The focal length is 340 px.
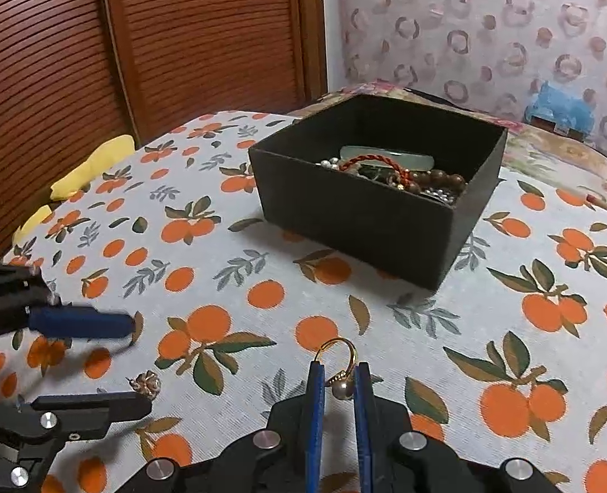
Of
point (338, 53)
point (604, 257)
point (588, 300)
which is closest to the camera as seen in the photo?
point (588, 300)

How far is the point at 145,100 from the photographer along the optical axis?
0.811m

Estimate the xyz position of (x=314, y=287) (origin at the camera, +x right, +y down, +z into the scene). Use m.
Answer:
(0.006, 0.022, 0.188)

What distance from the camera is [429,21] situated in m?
1.600

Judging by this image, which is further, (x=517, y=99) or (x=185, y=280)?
(x=517, y=99)

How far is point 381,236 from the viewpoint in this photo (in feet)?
0.575

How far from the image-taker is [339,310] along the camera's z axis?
0.174 meters

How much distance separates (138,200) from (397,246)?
0.245 m

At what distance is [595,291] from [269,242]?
0.704 ft

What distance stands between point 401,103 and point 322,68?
2154 mm

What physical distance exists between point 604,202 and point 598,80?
1174mm

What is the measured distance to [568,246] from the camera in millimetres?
187

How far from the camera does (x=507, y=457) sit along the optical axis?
102 millimetres

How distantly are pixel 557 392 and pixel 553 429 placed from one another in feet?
0.066

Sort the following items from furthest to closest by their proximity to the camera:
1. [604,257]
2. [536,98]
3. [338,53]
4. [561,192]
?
[338,53]
[536,98]
[561,192]
[604,257]

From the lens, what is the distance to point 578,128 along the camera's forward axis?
1283 mm

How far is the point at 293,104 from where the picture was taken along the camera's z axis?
4.309ft

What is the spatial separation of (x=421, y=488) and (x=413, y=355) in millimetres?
94

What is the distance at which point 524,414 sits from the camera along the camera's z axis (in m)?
0.114

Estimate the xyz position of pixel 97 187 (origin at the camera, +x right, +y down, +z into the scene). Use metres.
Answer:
(-0.243, -0.076, 0.348)

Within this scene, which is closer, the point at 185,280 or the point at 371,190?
the point at 371,190

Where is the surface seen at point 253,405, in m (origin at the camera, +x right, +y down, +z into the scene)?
(-0.024, 0.070, 0.140)

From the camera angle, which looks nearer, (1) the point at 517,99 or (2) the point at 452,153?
(2) the point at 452,153
